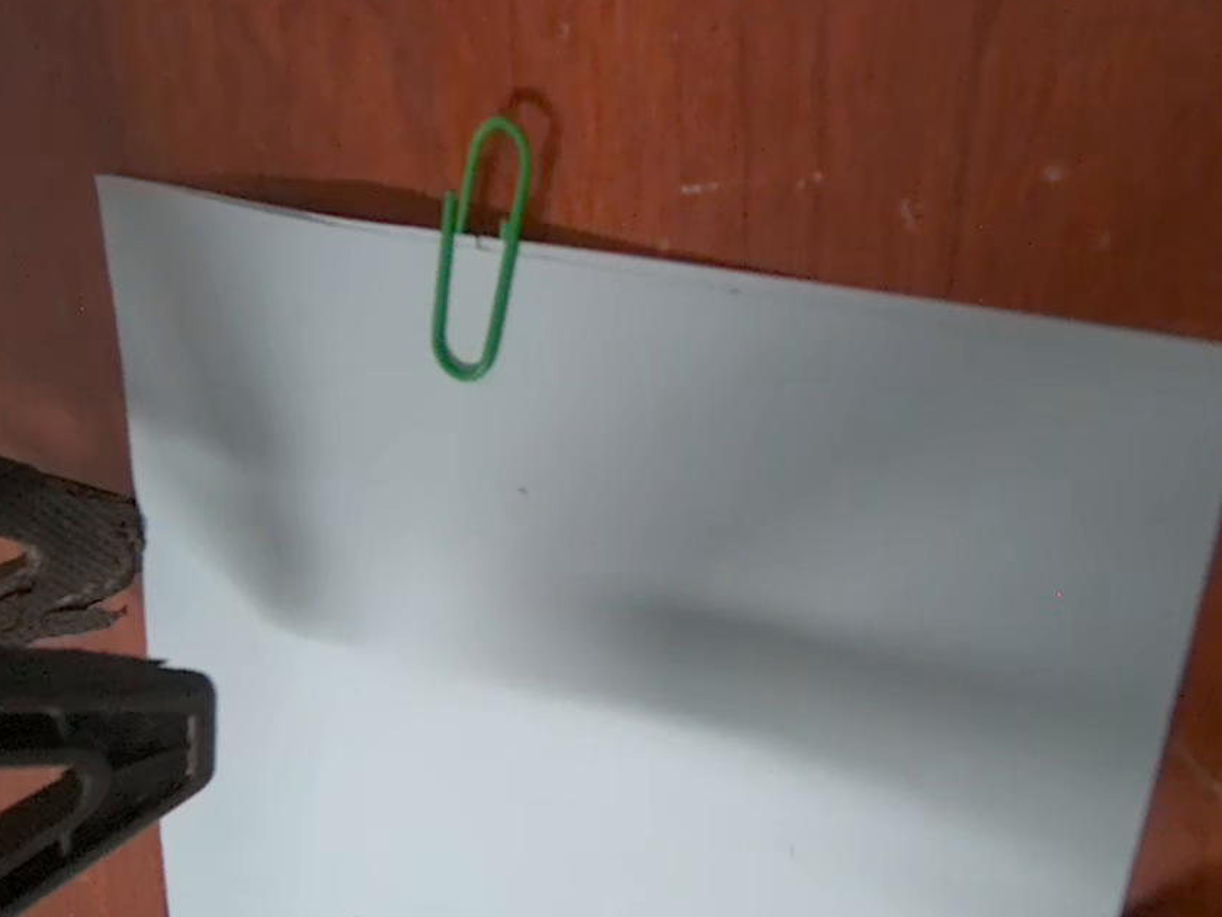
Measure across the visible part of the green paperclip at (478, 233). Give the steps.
True size ~ 2.8 cm
Endpoints: (452, 377), (500, 117)
Size in pixels = sqrt((500 - 452)**2 + (377 - 117)**2) = 264 px
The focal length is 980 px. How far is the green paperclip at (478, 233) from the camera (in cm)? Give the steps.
Depth = focal length * true size / size in pixels = 980 * 2.8 / 264 = 10.4 cm
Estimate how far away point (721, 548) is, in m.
0.104
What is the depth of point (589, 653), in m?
0.116
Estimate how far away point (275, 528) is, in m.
0.139
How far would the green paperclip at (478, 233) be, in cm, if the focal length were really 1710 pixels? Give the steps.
Depth = focal length * true size / size in pixels = 1710 * 2.8 / 264 = 18.1 cm
